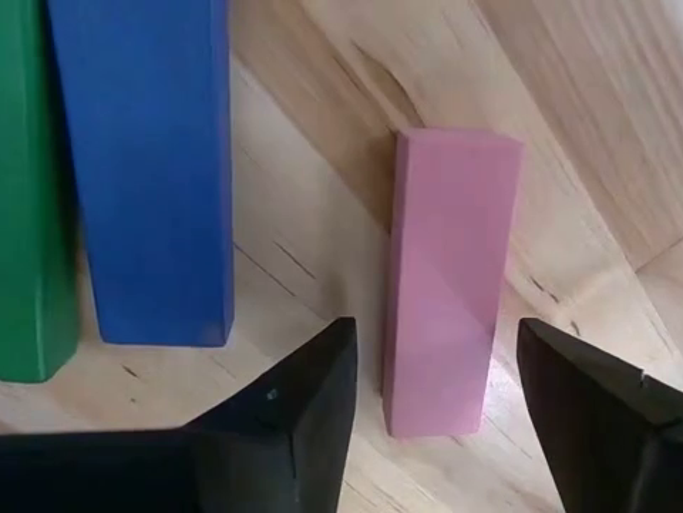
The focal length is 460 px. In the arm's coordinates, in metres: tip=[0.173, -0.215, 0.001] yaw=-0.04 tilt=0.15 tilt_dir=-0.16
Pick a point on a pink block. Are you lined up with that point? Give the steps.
Pink block: pixel (446, 271)
Going straight down, the gripper lands at: (451, 335)
Offset right in the image ≈ -0.003 m
Offset up in the image ≈ 0.018 m
Image right, in the arm's axes = (cos(yaw), sin(yaw)) = (cos(-0.04), sin(-0.04)) = (0.999, -0.040)
Image up, in the arm's axes = (-sin(yaw), cos(yaw)) = (0.040, 0.999)
Move = offset right × image right + offset up × image up = -0.003 × (0.999, -0.040) + 0.018 × (0.040, 0.999) = (-0.002, 0.018) m
New position = tip + move = (0.173, -0.215) + (-0.002, 0.018) = (0.171, -0.197) m
Length of the move = √((-0.002)² + 0.018²) = 0.018 m
Lined up (within 0.02 m)? 0.018 < 0.02, so yes
